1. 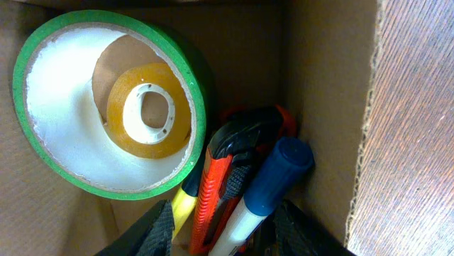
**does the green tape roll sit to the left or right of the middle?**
left

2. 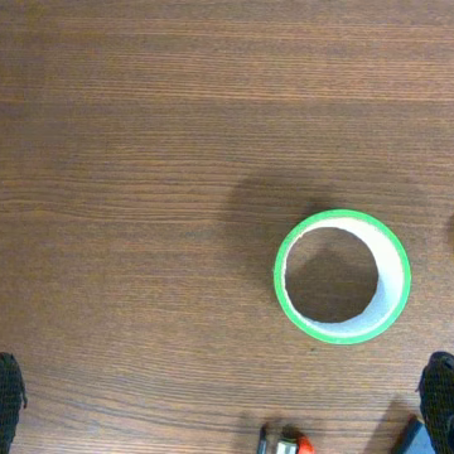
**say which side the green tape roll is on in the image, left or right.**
right

